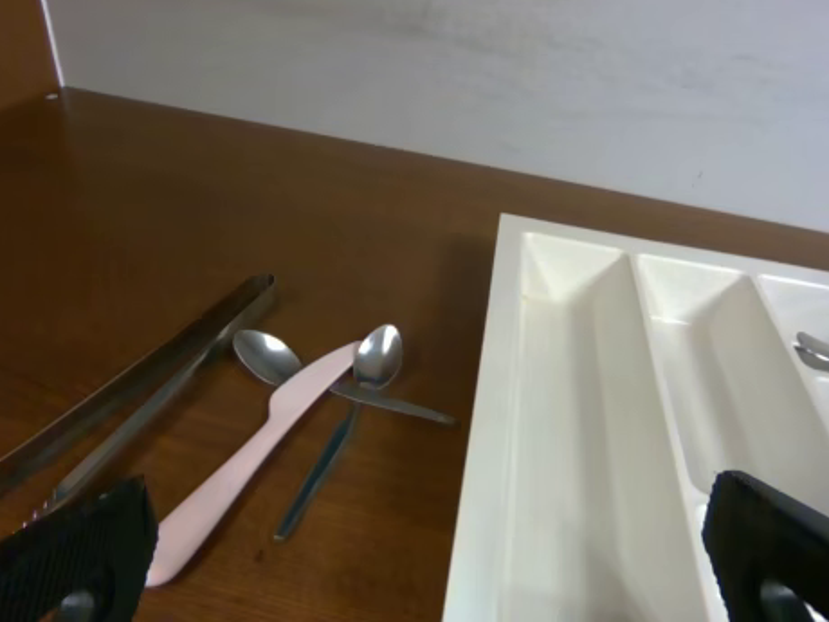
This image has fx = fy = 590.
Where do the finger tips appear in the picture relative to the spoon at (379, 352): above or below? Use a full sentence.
In the picture, the finger tips are below the spoon at (379, 352).
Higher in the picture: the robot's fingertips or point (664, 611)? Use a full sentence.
The robot's fingertips are higher in the picture.
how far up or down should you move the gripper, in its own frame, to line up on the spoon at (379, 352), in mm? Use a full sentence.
The up/down offset of the spoon at (379, 352) from the tool axis, in the gripper frame, is 100 mm down.
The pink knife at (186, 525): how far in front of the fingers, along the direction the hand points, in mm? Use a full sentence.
The along-axis distance from the fingertips to the pink knife at (186, 525) works out to 111 mm.
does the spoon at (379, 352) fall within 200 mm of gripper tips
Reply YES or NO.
NO
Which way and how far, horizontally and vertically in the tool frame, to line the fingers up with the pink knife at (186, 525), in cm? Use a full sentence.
The sideways and vertical offset from the gripper's axis to the pink knife at (186, 525) is 10.6 cm left and 12.5 cm down.
